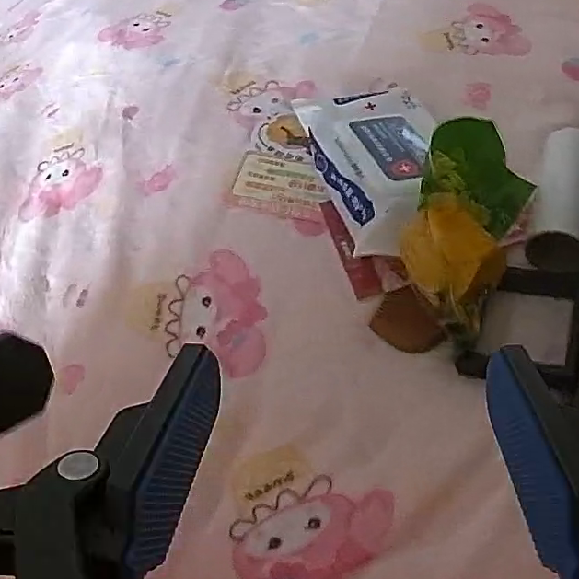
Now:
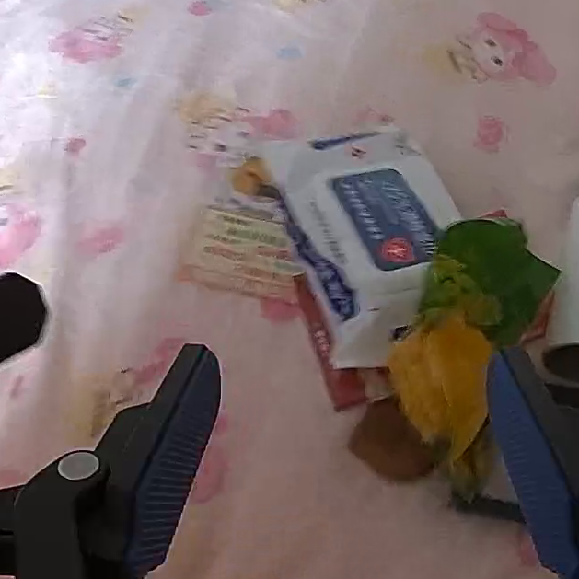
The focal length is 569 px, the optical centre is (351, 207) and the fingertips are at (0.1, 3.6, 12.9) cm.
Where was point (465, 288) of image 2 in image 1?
[459, 188]
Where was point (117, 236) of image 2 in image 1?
[170, 177]
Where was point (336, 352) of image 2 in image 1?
[357, 249]
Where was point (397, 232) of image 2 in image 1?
[404, 156]
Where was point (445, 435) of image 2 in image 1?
[446, 287]
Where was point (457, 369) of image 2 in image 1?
[454, 239]
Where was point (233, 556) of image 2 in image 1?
[270, 416]
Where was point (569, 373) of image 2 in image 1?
[548, 262]
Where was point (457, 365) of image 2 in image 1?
[454, 236]
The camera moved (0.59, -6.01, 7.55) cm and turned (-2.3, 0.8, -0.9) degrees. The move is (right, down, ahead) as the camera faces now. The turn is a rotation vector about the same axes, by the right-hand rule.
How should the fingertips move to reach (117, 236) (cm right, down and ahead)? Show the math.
Match in image 1: (170, 177)
Lens distortion: large, but it mostly cancels out here
With the camera's turn undone = (170, 177) rotated by (2.3, -0.8, 0.9) degrees = (161, 151)
Shift in y = 151 − 236 = -85 px
Pixels from centre = 151 − 207 = -56 px
Depth = (focal length × move down − pixels from centre × move ahead) ÷ shift = (569 × (-6.01) − (-56) × 7.55) ÷ (-85) = (-3419.69 − (-422.8)) ÷ (-85) = -2996.89 ÷ (-85) = 35.3 cm
Right of the camera ≈ -15.4 cm
Down from the camera ≈ 1.9 cm
Offset = (right, down, depth) − fingertips = (-15.4, 1.9, 35.3) − (0.1, 3.6, 12.9) = (-15.5, -1.7, 22.4) cm
If I closed now, would that point be between the fingertips? no
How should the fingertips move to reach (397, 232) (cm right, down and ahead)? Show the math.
Match in image 1: (404, 156)
Lens distortion: small
With the camera's turn undone = (404, 156) rotated by (2.3, -0.8, 0.9) degrees = (397, 134)
Shift in y = 134 − 232 = -98 px
Pixels from centre = 134 − 207 = -73 px
Depth = (focal length × move down − pixels from centre × move ahead) ÷ shift = (569 × (-6.01) − (-73) × 7.55) ÷ (-98) = (-3419.69 − (-551.15)) ÷ (-98) = -2868.54 ÷ (-98) = 29.3 cm
Right of the camera = (x − centre x) × depth ÷ focal length = (397 − 351) × 29.3 ÷ 569 = 2.4 cm
Down from the camera = (y − centre y) × depth ÷ focal length = (232 − 207) × 29.3 ÷ 569 = 1.3 cm
Offset = (right, down, depth) − fingertips = (2.4, 1.3, 29.3) − (0.1, 3.6, 12.9) = (2.3, -2.3, 16.4) cm
If I closed now, would that point be between the fingertips? no
